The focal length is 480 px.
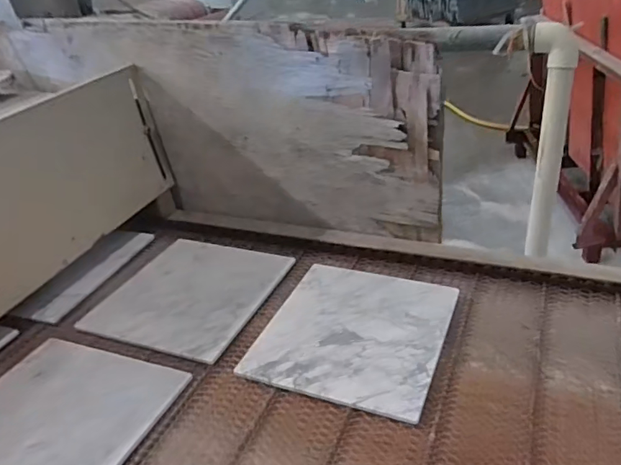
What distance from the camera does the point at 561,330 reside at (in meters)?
0.77

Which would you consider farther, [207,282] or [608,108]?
[608,108]

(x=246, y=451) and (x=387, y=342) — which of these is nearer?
(x=246, y=451)

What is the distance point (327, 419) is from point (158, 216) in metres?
0.73

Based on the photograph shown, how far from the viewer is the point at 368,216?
106.1 centimetres

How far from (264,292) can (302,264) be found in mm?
122

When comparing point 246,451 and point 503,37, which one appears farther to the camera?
point 503,37

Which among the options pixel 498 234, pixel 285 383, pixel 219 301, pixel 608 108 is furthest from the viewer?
pixel 498 234

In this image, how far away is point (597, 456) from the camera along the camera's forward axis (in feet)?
1.93

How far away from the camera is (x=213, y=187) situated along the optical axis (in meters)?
1.21

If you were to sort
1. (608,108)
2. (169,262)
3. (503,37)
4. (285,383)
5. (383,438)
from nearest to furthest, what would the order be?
(383,438) → (285,383) → (169,262) → (503,37) → (608,108)

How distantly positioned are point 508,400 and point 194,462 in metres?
0.45

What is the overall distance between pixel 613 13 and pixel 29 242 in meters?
1.93

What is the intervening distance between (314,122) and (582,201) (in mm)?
1504

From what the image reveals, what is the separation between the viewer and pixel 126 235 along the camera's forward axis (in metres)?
1.17

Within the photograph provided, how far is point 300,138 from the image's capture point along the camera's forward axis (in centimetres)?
103.0

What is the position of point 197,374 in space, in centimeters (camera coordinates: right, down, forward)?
(-18.0, 23.0, 80.8)

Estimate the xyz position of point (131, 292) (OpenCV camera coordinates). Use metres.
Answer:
(-0.346, 0.118, 0.997)

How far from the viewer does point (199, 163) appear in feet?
3.87

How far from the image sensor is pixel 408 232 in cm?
103.4

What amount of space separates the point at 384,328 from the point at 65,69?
96.5cm

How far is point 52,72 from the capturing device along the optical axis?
4.034ft

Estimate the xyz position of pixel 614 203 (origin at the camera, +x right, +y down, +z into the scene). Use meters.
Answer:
(1.204, -0.117, 1.798)
